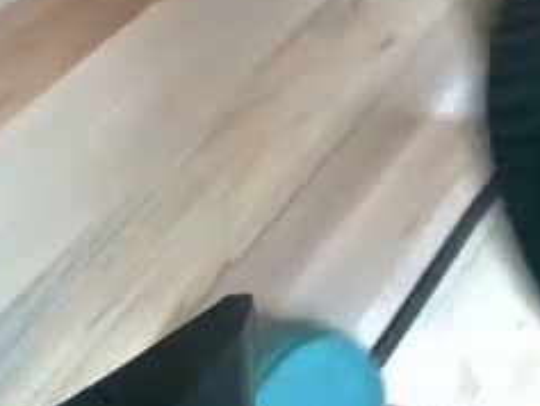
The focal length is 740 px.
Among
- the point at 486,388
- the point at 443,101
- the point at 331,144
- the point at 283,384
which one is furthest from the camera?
the point at 486,388

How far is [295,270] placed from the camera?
1.077ft

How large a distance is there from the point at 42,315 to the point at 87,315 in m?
0.016

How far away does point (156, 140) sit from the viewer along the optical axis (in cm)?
27.3

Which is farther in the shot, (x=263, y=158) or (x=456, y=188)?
(x=456, y=188)

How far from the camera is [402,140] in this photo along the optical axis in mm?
368

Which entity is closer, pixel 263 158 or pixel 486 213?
pixel 263 158

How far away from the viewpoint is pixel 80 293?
26.0 centimetres

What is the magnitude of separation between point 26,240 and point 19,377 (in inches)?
1.76

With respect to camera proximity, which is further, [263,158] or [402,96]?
[402,96]

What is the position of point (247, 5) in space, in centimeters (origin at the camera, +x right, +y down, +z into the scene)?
(-0.8, -7.8, 29.4)

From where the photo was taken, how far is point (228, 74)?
0.292m

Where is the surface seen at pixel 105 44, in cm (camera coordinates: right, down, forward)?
(-5.4, -5.4, 25.6)

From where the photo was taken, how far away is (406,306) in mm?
387

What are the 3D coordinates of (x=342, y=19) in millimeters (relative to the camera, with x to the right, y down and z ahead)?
(33, -82, 330)

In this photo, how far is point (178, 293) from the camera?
28.7 centimetres

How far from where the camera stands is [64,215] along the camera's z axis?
0.831ft

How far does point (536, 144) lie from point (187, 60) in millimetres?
149

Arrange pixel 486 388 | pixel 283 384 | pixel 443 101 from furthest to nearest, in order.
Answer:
pixel 486 388 > pixel 443 101 > pixel 283 384

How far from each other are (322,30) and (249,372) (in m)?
0.242

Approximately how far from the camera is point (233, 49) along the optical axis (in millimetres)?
292

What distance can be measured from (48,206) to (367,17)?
172 mm

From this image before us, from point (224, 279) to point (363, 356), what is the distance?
2.79 inches
